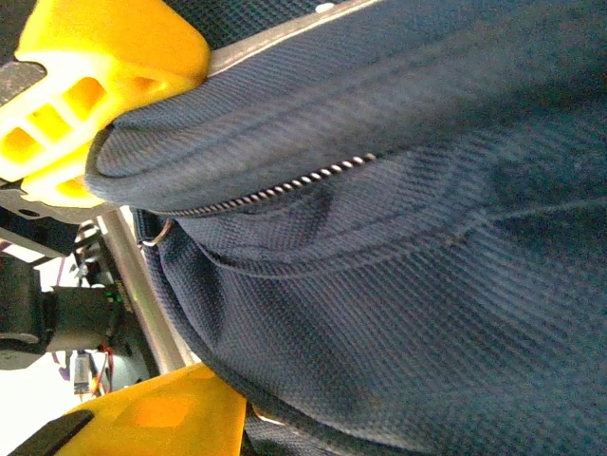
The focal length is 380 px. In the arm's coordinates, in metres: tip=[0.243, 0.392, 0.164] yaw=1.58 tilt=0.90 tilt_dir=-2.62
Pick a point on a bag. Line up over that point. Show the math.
Bag: at (398, 247)
Spot straight below the gripper: (311, 370)
Offset right in the picture ≈ 0.031 m
Offset up in the picture ≈ 0.023 m
Picture right, in the arm's axes = (cos(yaw), sin(yaw)) = (cos(1.58), sin(1.58)) = (-0.009, 1.000)
Picture up, in the arm's axes = (-sin(yaw), cos(yaw)) = (-1.000, -0.009)
Move = offset right * picture right + offset up * picture up = 0.031 * (-0.009, 1.000) + 0.023 * (-1.000, -0.009) = (-0.023, 0.031) m
New position = tip + move = (0.243, 0.392) + (-0.023, 0.031) = (0.220, 0.423) m
Distance to move = sqrt((-0.023)^2 + 0.031^2) = 0.039 m
Lined up to begin with (within 0.02 m)? 0.039 >= 0.02, so no
